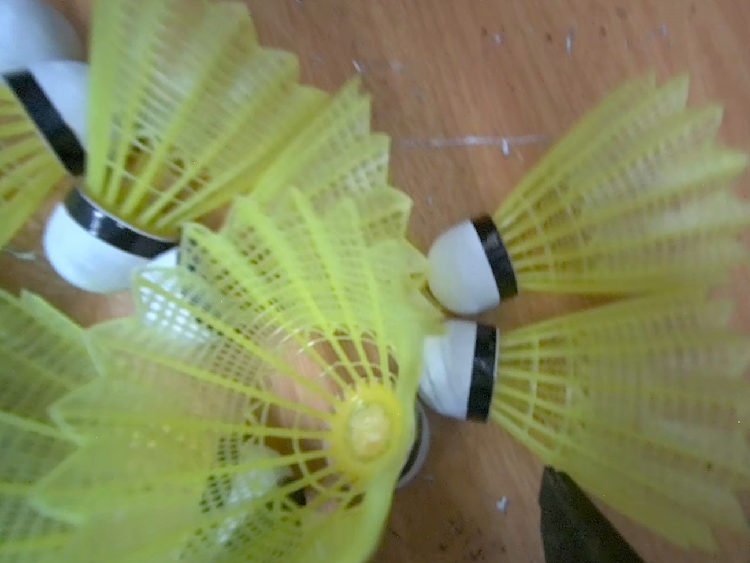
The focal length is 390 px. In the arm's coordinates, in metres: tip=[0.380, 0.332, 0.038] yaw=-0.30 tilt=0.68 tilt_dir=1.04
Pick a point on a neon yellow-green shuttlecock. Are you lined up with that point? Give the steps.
Neon yellow-green shuttlecock: pixel (261, 534)
Spot straight below the gripper: (396, 473)
Error right in the picture: about -0.033 m
Error up in the picture: about -0.002 m
Picture right, in the arm's axes = (cos(yaw), sin(yaw)) = (cos(-0.30), sin(-0.30)) = (0.955, -0.296)
Picture up, in the arm's axes = (-sin(yaw), cos(yaw)) = (0.296, 0.955)
Move = error right * picture right + error up * picture up = -0.033 * (0.955, -0.296) + (-0.002) * (0.296, 0.955) = (-0.032, 0.008) m
Target = tip + move = (0.380, 0.332) + (-0.032, 0.008) = (0.348, 0.340) m
Distance to move = sqrt((-0.032)^2 + 0.008^2) = 0.033 m
Lined up (within 0.02 m)? 0.033 >= 0.02, so no
